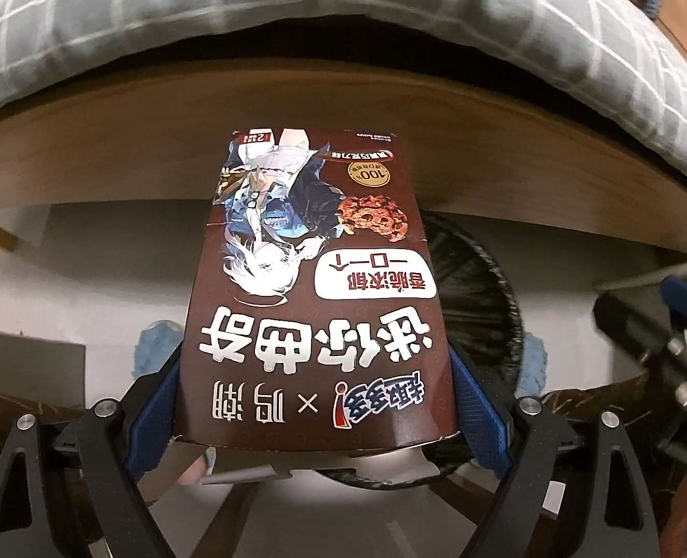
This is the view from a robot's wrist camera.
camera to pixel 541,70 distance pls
4.7 in
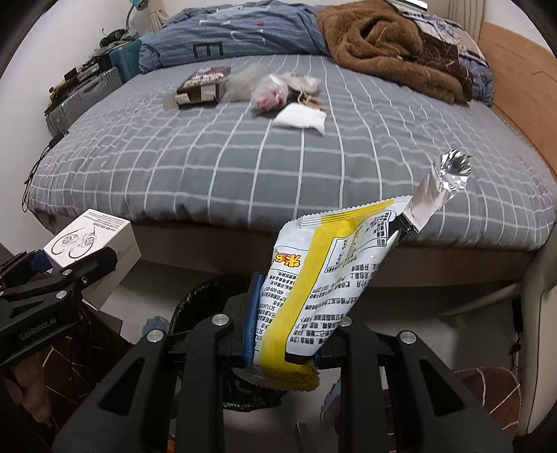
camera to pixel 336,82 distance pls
17.6 in
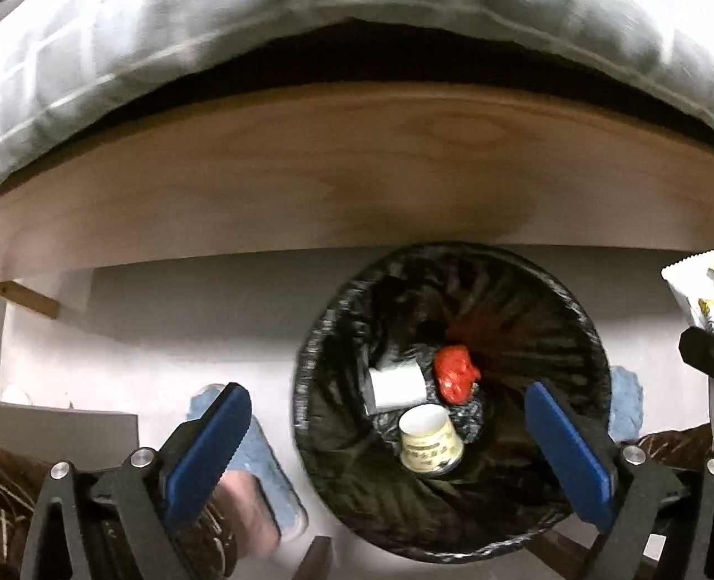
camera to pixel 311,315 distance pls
21.6 in
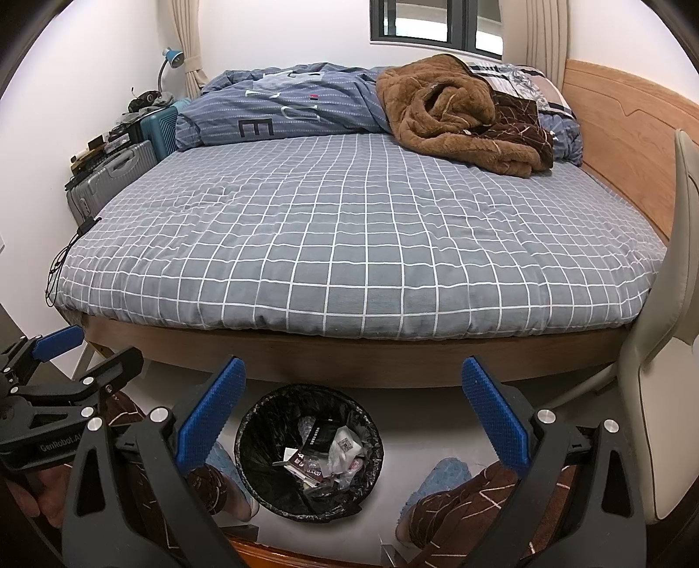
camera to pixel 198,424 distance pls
2.7 in
